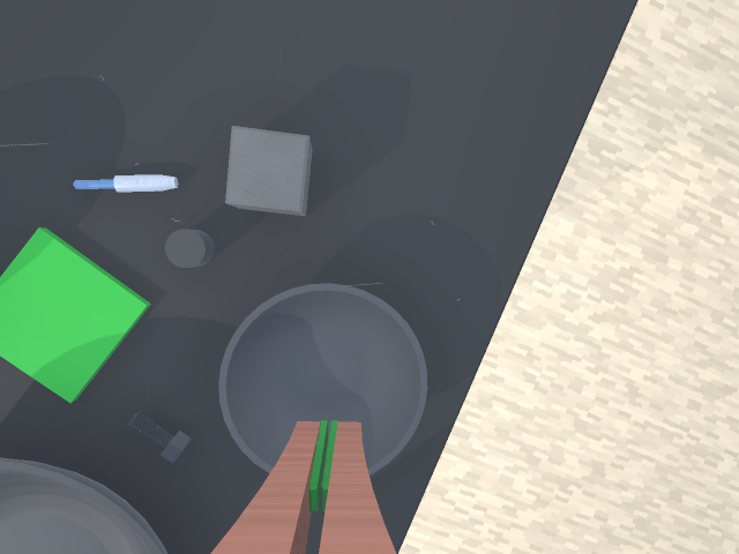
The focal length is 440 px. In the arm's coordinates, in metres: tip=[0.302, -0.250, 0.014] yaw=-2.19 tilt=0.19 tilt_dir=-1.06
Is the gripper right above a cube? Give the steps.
Cube: at (268, 171)
Where the gripper would land: (329, 360)
Error right in the picture ≈ -0.025 m
Error up in the picture ≈ 0.084 m
Picture right, in the arm's axes = (cos(yaw), sin(yaw)) = (cos(-2.19), sin(-2.19)) = (-0.580, -0.814)
Picture up, in the arm's axes = (-sin(yaw), cos(yaw)) = (0.814, -0.580)
Move = error right × picture right + error up × picture up = -0.025 × (-0.580, -0.814) + 0.084 × (0.814, -0.580) = (0.083, -0.028) m
New position = tip + move = (0.302, -0.250) + (0.083, -0.028) = (0.385, -0.278) m
Length of the move = √(0.083² + (-0.028)²) = 0.088 m
Lined up (within 0.02 m)? 0.088 ≥ 0.02, so no
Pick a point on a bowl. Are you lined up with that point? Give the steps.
Bowl: at (322, 373)
Where the gripper would land: (329, 360)
Error right in the picture ≈ -0.003 m
Error up in the picture ≈ -0.006 m
Picture right, in the arm's axes = (cos(yaw), sin(yaw)) = (cos(-2.19), sin(-2.19)) = (-0.580, -0.814)
Picture up, in the arm's axes = (-sin(yaw), cos(yaw)) = (0.814, -0.580)
Move = error right × picture right + error up × picture up = -0.003 × (-0.580, -0.814) + (-0.006) × (0.814, -0.580) = (-0.003, 0.006) m
New position = tip + move = (0.302, -0.250) + (-0.003, 0.006) = (0.299, -0.244) m
Length of the move = √((-0.003)² + 0.006²) = 0.007 m
Lined up (within 0.02 m)? 0.007 < 0.02, so yes
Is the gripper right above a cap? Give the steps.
Cap: at (189, 248)
Where the gripper would land: (329, 360)
Error right in the picture ≈ -0.060 m
Error up in the picture ≈ 0.053 m
Picture right, in the arm's axes = (cos(yaw), sin(yaw)) = (cos(-2.19), sin(-2.19)) = (-0.580, -0.814)
Picture up, in the arm's axes = (-sin(yaw), cos(yaw)) = (0.814, -0.580)
Move = error right × picture right + error up × picture up = -0.060 × (-0.580, -0.814) + 0.053 × (0.814, -0.580) = (0.078, 0.018) m
New position = tip + move = (0.302, -0.250) + (0.078, 0.018) = (0.380, -0.232) m
Length of the move = √(0.078² + 0.018²) = 0.080 m
Lined up (within 0.02 m)? 0.080 ≥ 0.02, so no
